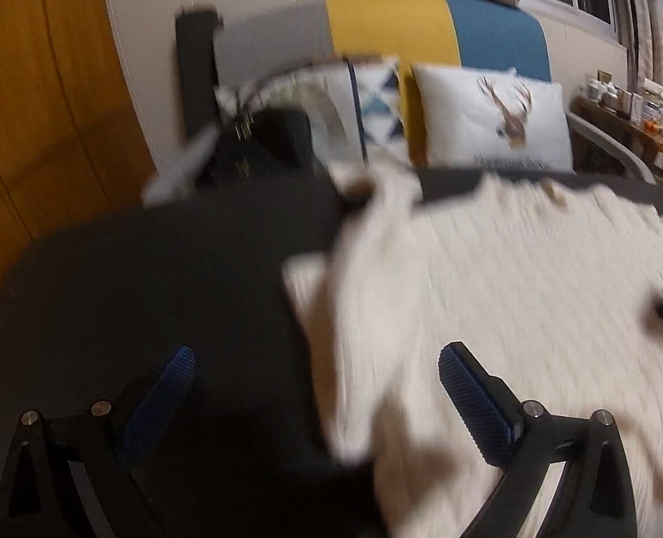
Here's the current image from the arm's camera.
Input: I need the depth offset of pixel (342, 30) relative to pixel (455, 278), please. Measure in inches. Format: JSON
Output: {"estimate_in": 16.8}
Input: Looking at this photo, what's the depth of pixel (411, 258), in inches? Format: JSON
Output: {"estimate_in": 9.5}
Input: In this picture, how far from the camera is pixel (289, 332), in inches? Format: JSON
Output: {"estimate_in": 9.1}
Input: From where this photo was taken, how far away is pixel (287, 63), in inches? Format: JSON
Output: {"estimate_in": 27.4}
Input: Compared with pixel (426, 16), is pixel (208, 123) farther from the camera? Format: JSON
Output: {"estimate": true}
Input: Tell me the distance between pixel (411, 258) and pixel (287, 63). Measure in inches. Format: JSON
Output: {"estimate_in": 29.6}
